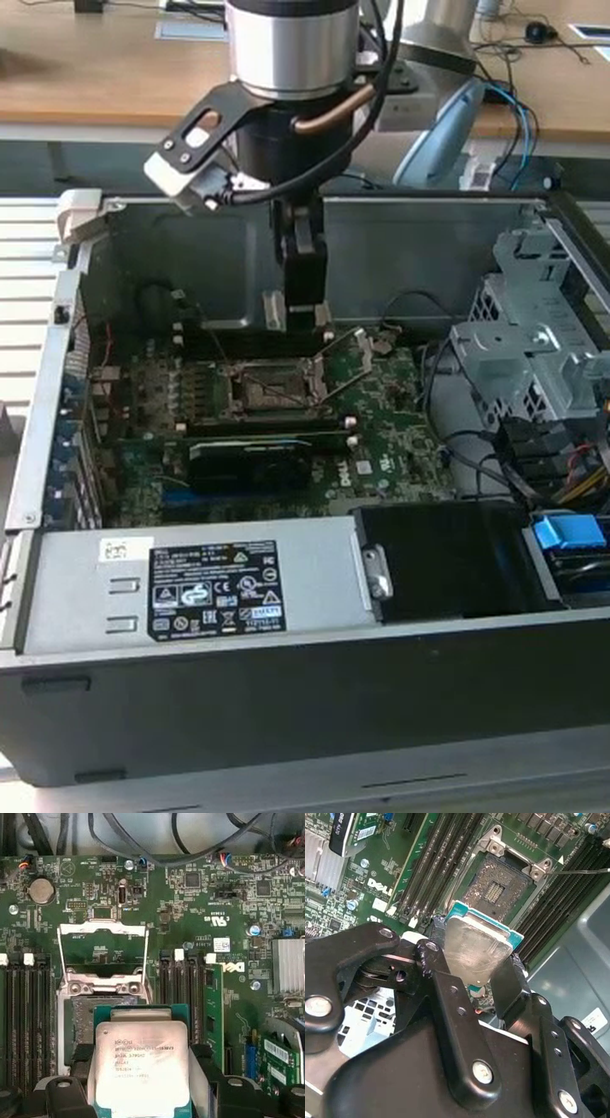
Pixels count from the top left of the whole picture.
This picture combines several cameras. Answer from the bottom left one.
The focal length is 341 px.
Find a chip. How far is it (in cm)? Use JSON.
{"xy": [142, 1062], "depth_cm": 15.4}
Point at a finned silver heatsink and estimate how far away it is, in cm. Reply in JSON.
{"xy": [301, 964], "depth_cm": 26.2}
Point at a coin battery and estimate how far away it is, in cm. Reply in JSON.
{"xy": [40, 891], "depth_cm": 27.1}
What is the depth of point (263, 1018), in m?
0.270
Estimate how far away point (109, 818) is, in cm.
21.8
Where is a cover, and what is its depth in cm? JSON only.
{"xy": [102, 927], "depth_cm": 26.7}
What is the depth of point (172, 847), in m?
0.291
